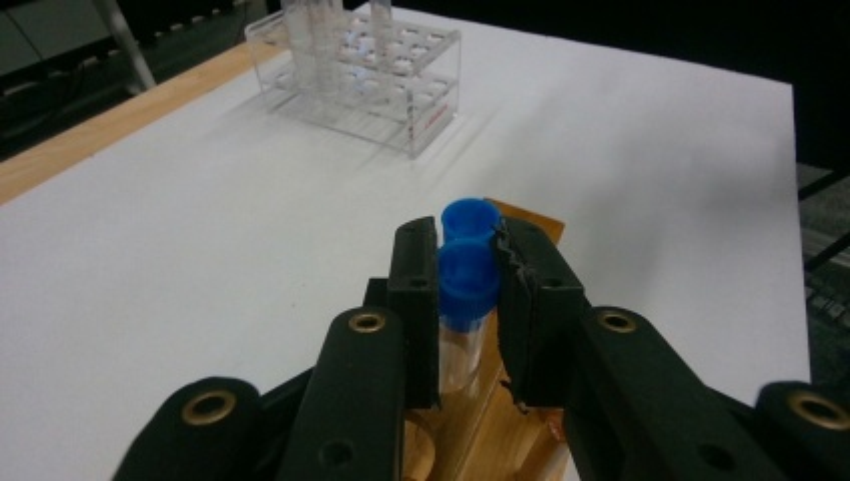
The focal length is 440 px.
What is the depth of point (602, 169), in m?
0.33
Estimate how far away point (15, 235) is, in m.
0.29
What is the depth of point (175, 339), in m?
0.23
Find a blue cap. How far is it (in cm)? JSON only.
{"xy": [468, 271], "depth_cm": 9.5}
